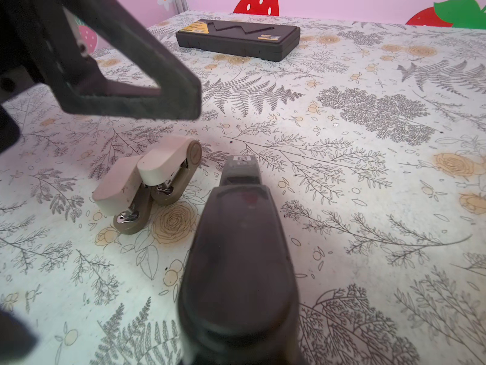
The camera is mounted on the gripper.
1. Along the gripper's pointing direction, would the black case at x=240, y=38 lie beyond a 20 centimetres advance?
yes
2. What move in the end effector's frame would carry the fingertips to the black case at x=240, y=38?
0.1 centimetres to the left; 13.0 centimetres up; 36.9 centimetres forward
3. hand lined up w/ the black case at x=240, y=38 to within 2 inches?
no
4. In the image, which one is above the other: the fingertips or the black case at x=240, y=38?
the black case at x=240, y=38
